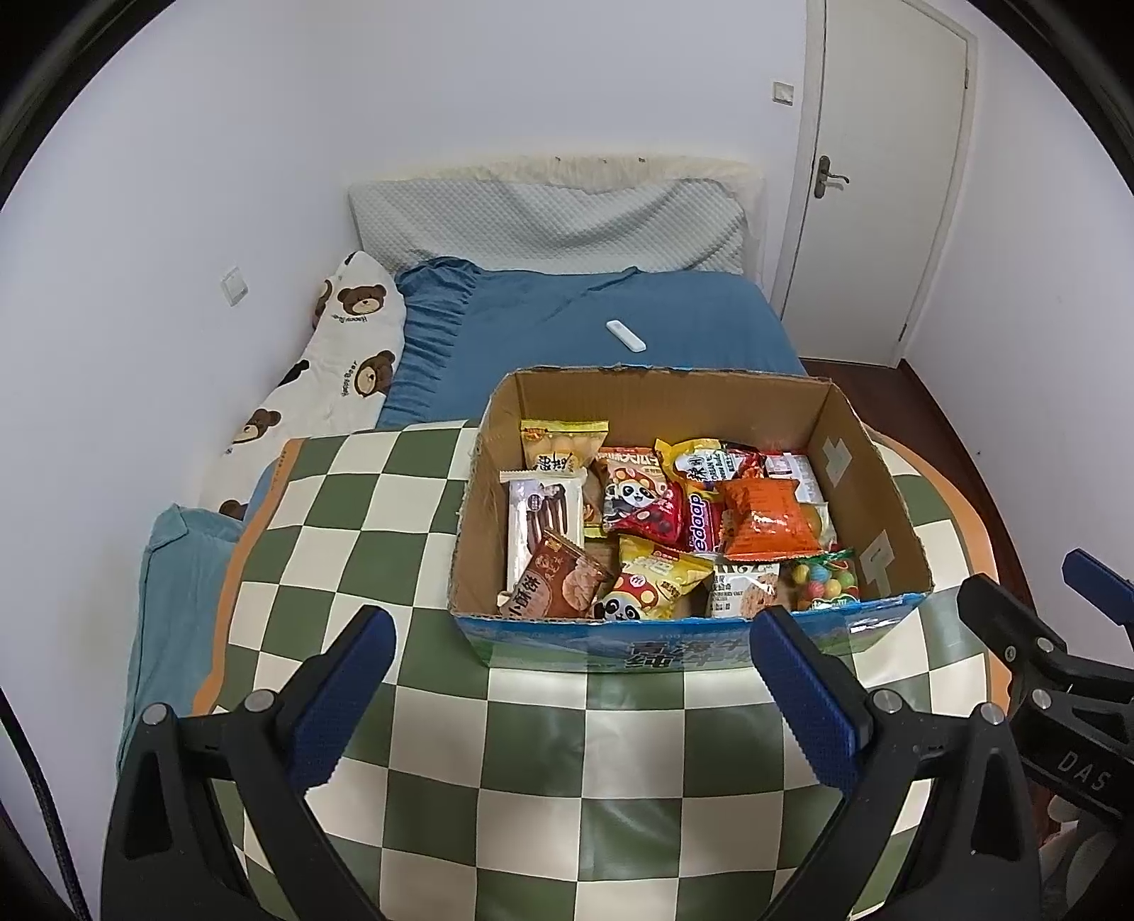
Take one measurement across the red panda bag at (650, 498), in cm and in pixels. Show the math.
Actual size ≈ 6.9 cm
Edge pixels: (604, 498), (683, 498)
Size in pixels = 683 - 604 = 79 px
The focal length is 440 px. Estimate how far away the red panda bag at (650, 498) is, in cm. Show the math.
Distance from the camera = focal length × actual size / size in pixels = 440 × 6.9 / 79 = 38.4 cm
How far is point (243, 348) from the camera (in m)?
0.859
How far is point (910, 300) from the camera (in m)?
1.382
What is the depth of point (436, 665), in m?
0.310
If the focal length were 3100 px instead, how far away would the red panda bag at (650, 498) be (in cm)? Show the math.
Distance from the camera = focal length × actual size / size in pixels = 3100 × 6.9 / 79 = 270.8 cm
